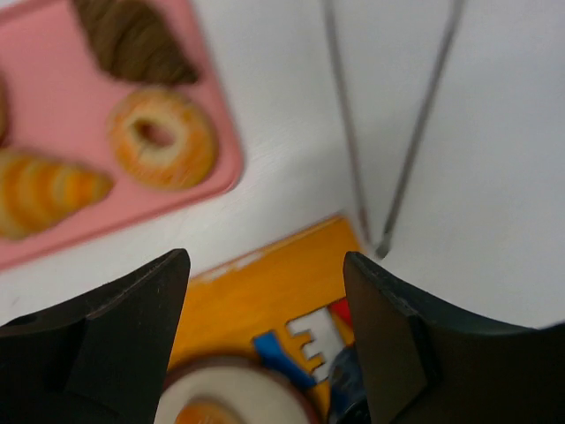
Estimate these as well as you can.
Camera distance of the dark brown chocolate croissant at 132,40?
26.8 centimeters, roughly.
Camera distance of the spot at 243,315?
33.4 centimeters, roughly.
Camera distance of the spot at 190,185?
30.0 centimeters, roughly.
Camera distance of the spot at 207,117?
30.9 centimeters, roughly.
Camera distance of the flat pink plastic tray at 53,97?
31.9 centimeters, roughly.
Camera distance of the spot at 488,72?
30.1 centimeters, roughly.
